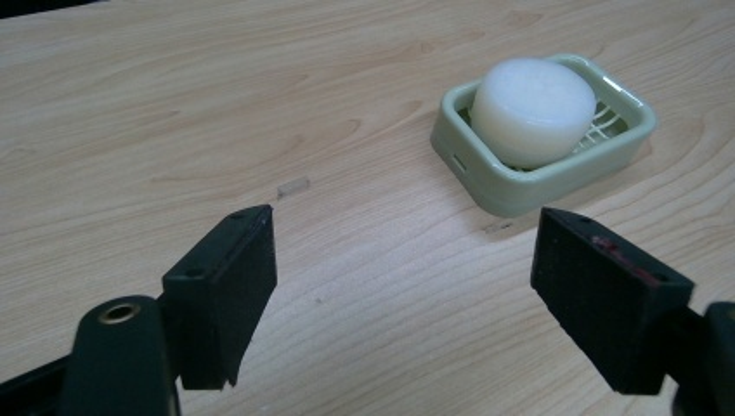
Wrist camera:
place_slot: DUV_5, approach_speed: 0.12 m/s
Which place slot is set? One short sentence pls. The place slot is DUV_5.
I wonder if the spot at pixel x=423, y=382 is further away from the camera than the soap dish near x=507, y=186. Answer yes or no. No.
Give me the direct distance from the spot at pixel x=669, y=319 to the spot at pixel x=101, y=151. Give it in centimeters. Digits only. 29.8
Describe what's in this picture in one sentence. Two black gripper jaws are over a light wood-grain surface, with a rounded white soap-like object sitting in a pale green dish at the upper right.
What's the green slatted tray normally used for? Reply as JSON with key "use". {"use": "holding a bar of soap and letting it drain"}
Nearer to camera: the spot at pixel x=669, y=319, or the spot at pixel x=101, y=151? spot at pixel x=669, y=319
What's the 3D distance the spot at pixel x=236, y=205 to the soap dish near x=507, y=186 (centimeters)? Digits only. 15.7
